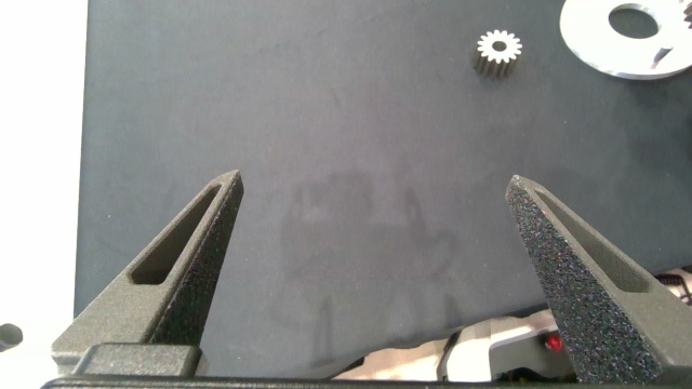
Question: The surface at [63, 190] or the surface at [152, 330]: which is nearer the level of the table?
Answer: surface at [63, 190]

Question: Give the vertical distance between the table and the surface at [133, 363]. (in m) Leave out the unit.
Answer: 0.249

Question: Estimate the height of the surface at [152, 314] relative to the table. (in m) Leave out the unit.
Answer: 0.243

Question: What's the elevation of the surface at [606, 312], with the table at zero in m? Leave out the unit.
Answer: 0.226

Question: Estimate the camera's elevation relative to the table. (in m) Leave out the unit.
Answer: 0.312

